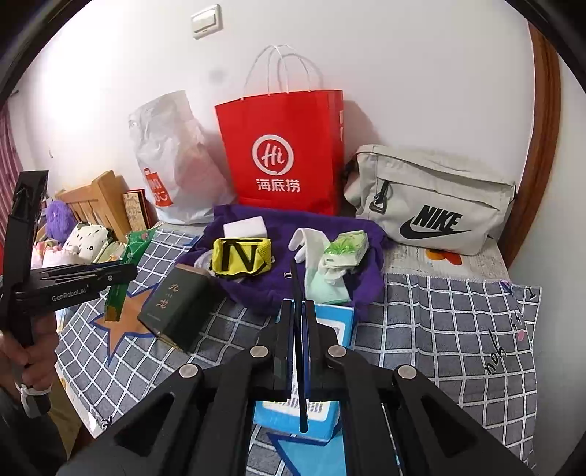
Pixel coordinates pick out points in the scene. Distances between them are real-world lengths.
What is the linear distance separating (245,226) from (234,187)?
0.516 ft

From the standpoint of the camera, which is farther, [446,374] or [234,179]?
[234,179]

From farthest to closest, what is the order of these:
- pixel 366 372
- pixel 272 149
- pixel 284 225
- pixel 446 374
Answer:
pixel 284 225, pixel 272 149, pixel 446 374, pixel 366 372

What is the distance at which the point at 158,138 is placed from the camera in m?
0.35

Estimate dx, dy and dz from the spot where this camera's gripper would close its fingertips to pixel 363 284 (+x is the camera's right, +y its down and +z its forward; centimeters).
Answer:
(9.4, 1.4, 18.3)

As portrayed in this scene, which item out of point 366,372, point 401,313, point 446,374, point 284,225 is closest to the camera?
point 366,372

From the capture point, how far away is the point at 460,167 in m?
0.32

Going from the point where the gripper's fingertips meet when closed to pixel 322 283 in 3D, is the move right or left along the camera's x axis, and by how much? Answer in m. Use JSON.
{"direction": "right", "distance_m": 0.034}

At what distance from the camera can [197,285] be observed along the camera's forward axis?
303 millimetres

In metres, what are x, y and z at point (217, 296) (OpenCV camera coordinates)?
(-0.130, 0.076, 0.343)

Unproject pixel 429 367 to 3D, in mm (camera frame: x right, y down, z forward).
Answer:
(170, 153, 226)

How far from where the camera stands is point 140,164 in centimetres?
40.3

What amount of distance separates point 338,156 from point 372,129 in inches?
4.15

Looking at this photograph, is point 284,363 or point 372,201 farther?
point 372,201

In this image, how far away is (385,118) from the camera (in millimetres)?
389

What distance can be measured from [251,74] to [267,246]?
39.9 centimetres

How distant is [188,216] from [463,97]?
26.59 inches

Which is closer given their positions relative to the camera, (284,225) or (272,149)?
(272,149)

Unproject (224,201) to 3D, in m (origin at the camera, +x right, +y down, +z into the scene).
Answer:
(-0.173, -0.114, 0.508)

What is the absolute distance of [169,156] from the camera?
37.7cm

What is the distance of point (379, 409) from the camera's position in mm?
45

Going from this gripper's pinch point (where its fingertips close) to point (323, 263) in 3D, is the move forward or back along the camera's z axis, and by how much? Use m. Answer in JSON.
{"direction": "forward", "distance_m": 0.202}

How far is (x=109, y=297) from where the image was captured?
16.4cm

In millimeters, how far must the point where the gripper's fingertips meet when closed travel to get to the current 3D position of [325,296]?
188

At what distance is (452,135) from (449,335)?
0.40 m

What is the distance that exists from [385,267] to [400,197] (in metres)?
0.13

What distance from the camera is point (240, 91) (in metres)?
0.43
